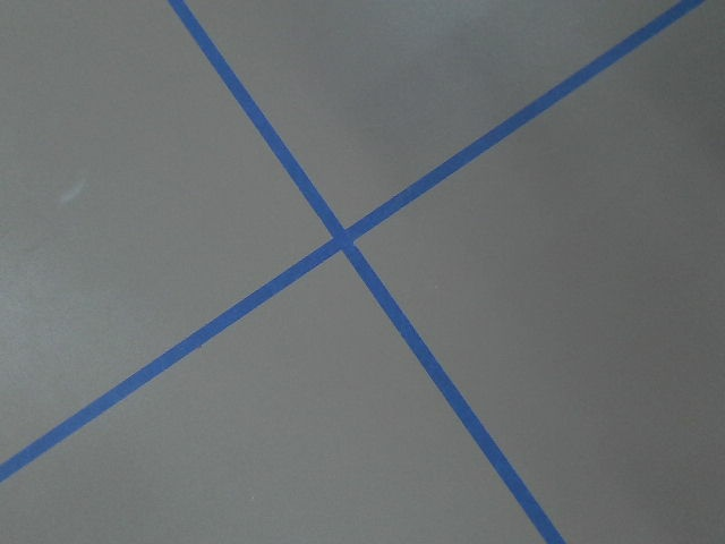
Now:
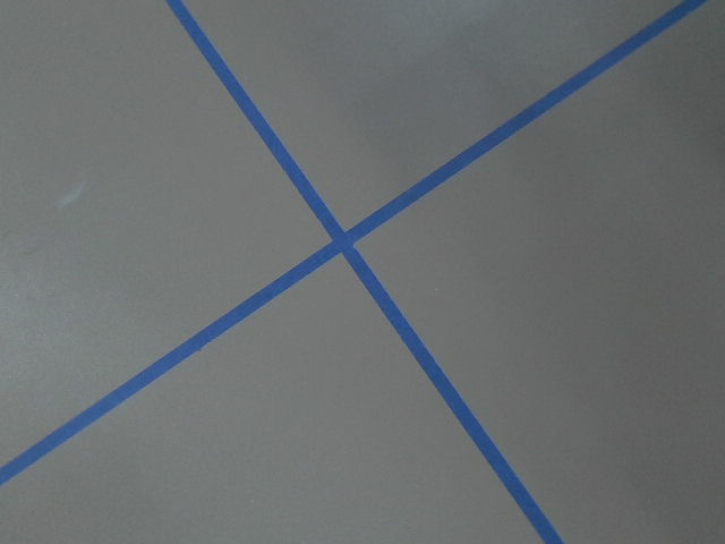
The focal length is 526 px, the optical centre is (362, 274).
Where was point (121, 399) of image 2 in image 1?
[121, 396]
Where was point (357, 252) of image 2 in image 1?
[357, 249]
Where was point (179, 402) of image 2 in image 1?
[179, 400]
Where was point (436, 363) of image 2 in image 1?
[436, 360]
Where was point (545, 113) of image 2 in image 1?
[545, 111]
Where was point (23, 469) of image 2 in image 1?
[23, 466]
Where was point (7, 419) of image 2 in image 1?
[7, 417]
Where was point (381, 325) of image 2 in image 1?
[381, 323]
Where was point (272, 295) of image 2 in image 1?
[272, 292]
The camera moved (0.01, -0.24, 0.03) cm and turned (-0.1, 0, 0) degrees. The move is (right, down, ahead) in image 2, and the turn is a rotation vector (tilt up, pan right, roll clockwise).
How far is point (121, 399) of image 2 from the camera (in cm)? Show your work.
Match in image 1: (121, 396)
Lens distortion: small
With the camera's turn undone = (121, 396) rotated by (0.1, 0, 0) degrees = (121, 395)
Disparity in y = 395 - 399 = -4 px, too small to triangulate
Depth ≈ 36.2 cm
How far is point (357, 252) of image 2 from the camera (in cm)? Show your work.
Match in image 1: (357, 249)
Lens distortion: small
With the camera's turn undone = (357, 249) rotated by (0.1, 0, 0) degrees = (357, 248)
Disparity in y = 248 - 252 = -4 px, too small to triangulate
Depth ≈ 37.0 cm
